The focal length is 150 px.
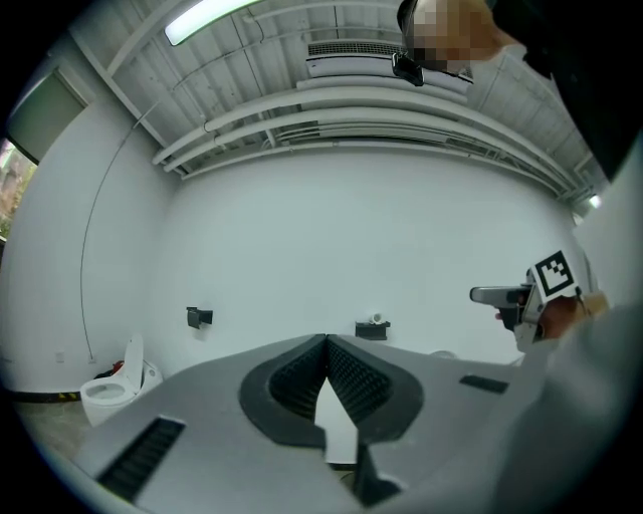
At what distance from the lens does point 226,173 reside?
4.406 ft

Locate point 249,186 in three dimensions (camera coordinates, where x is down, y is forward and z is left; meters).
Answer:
(-0.626, 1.200, 0.640)

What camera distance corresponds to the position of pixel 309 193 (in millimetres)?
1071

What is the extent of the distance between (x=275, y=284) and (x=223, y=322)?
1.477 feet

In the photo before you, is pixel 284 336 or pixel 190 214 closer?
pixel 284 336

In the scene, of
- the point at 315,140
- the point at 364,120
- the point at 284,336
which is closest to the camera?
the point at 284,336

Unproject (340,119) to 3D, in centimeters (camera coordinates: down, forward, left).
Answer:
(-112.8, 99.3, -14.9)

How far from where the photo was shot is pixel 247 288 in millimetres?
896

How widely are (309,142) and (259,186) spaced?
59.5cm

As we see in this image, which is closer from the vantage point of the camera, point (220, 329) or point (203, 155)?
point (220, 329)

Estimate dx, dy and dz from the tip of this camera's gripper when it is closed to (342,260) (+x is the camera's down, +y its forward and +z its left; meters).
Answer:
(-0.031, 0.765, -0.109)

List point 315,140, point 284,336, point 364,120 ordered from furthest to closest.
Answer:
point 315,140 > point 364,120 > point 284,336

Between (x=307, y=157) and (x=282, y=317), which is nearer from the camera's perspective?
(x=282, y=317)

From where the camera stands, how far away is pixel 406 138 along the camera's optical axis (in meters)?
1.062

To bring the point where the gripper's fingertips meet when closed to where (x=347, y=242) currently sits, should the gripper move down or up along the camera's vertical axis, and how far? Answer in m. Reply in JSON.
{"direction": "up", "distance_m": 0.140}

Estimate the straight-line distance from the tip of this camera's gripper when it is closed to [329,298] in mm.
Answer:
729

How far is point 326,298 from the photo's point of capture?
0.818 m

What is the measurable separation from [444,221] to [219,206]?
5.935 feet

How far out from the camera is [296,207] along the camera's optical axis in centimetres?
104.4

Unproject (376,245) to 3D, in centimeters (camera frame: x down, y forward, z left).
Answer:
(-6.7, 87.8, -32.6)

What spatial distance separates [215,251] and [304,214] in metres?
0.744

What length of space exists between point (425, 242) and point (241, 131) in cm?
166.1

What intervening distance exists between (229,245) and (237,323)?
56.2cm

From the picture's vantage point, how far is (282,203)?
107.5 centimetres

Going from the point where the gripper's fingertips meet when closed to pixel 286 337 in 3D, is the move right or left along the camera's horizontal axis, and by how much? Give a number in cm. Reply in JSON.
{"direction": "left", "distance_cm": 20.3}

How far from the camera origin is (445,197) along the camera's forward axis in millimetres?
921

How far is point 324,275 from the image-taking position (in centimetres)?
86.1
